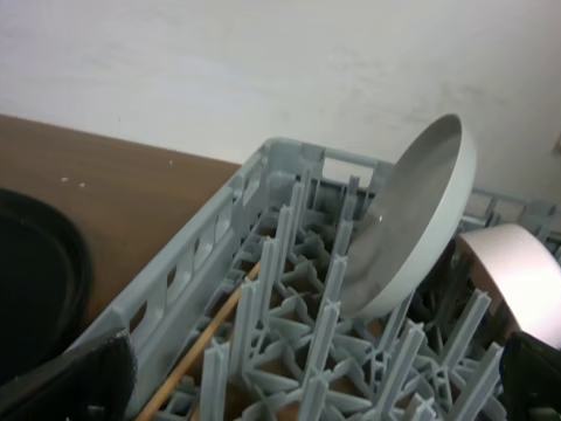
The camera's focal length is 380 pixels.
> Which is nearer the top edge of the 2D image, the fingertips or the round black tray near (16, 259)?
the round black tray near (16, 259)
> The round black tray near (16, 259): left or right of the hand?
left
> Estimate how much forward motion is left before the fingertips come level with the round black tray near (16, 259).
22.2 centimeters
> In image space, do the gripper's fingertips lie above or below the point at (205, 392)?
above
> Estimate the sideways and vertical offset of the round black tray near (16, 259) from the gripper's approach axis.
left: 27.4 centimeters / down: 11.4 centimeters
